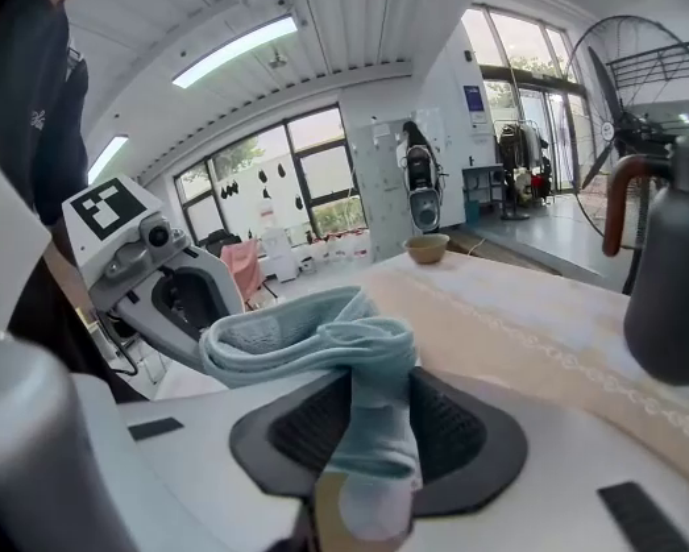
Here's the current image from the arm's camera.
> Tell me the distance from the viewpoint to pixel column 318, row 257. Give it in meters. Answer in a sentence.
The depth at pixel column 318, row 257 is 3.31 metres.
> If I'm looking through this camera, how far away is pixel column 403, row 181, in meters? Answer in a sentence.
The estimated depth of pixel column 403, row 181 from the camera is 2.48 metres.
> Estimate the distance from the camera to pixel column 535, row 173. Give it in meters. Answer in a sentence.
Measured from the camera, pixel column 535, row 173 is 2.30 metres away.
